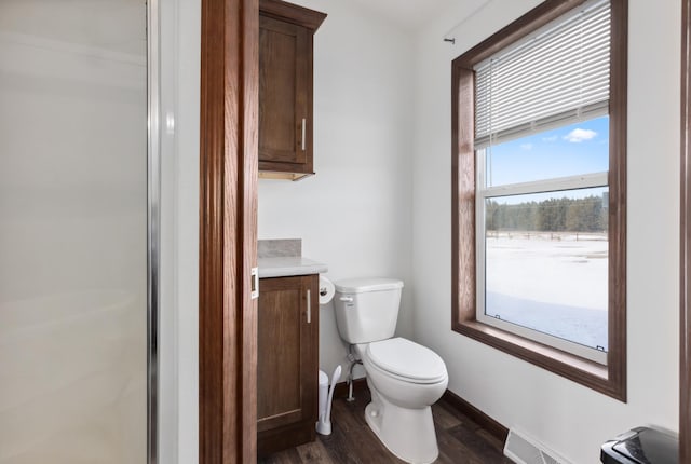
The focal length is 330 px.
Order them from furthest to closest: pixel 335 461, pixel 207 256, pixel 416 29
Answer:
pixel 416 29 → pixel 335 461 → pixel 207 256

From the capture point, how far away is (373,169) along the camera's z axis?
2.18 meters

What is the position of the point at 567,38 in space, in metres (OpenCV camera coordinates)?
(0.99, -0.86, 1.46)

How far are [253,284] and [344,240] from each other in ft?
4.38

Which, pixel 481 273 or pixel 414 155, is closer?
pixel 481 273

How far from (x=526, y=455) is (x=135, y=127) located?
1.95 m

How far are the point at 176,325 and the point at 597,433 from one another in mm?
1538

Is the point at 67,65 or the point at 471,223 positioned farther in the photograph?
the point at 471,223

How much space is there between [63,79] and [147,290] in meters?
0.58

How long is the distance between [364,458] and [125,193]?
1.47m

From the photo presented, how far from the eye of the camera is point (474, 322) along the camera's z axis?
192 cm

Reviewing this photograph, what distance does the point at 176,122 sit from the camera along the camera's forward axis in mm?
777

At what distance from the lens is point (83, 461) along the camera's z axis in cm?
87

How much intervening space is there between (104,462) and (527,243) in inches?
73.0

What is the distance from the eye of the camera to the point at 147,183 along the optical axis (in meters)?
0.79

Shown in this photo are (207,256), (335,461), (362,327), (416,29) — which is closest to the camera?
(207,256)

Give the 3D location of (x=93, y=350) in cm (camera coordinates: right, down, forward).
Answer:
(-66, 31, 87)

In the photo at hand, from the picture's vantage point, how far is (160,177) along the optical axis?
2.59 feet

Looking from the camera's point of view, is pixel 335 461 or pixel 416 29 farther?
pixel 416 29

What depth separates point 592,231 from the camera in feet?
4.60

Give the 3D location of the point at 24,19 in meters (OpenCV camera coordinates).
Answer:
(-0.79, -0.52, 0.81)

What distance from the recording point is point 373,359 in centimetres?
164

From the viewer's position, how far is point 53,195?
2.72 ft
